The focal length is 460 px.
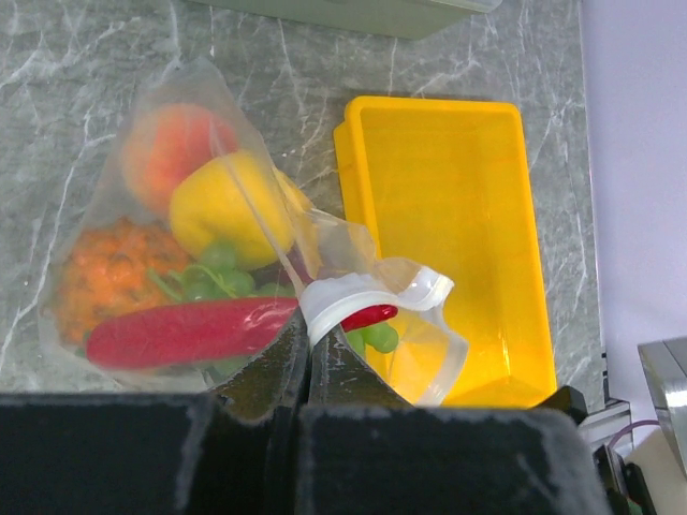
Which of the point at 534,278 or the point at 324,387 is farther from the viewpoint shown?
the point at 534,278

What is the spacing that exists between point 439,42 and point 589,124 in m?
0.32

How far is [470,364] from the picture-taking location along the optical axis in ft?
1.92

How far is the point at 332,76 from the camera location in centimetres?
50.5

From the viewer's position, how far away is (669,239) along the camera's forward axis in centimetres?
69.9

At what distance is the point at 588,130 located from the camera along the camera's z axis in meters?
0.75

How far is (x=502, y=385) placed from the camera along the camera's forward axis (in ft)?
1.96

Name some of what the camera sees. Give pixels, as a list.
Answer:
- chili (184,332)
- zipper (366,295)
- lemon (228,205)
- pineapple (114,274)

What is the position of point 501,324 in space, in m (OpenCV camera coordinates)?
(0.209, 0.089, 0.613)

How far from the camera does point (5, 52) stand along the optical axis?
35.4 centimetres

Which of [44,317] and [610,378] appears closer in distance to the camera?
[44,317]

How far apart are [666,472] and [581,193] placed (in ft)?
2.07

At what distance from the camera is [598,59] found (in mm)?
780

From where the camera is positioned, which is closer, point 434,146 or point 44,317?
point 44,317

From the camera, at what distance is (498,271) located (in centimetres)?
60.9

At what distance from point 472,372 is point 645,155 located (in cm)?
45.4

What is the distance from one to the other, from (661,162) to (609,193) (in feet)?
0.29

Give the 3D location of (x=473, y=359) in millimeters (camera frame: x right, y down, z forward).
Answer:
(165, 130, 589)
